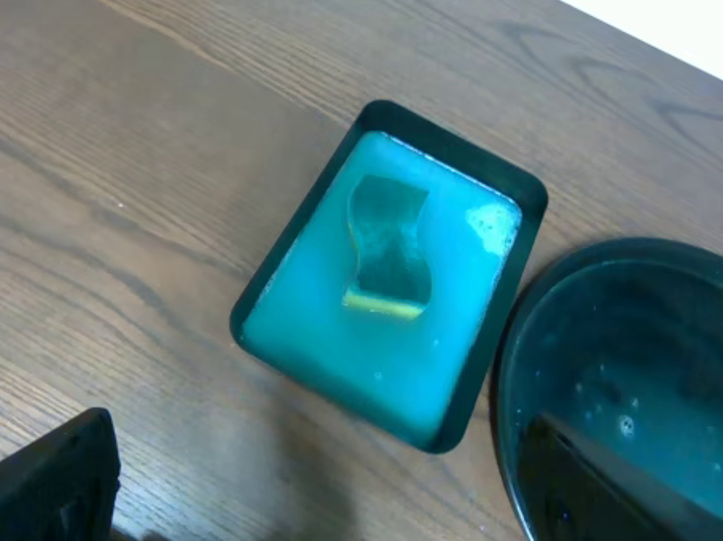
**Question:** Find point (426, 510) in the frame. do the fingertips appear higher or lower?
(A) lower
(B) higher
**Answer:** B

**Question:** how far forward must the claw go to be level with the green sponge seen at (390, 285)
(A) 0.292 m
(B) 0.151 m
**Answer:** A

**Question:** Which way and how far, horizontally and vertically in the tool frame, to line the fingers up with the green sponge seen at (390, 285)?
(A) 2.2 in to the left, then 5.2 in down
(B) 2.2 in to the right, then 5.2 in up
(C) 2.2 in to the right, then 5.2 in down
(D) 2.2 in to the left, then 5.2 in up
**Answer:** C

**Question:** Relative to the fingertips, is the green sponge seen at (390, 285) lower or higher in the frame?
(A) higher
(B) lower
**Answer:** A

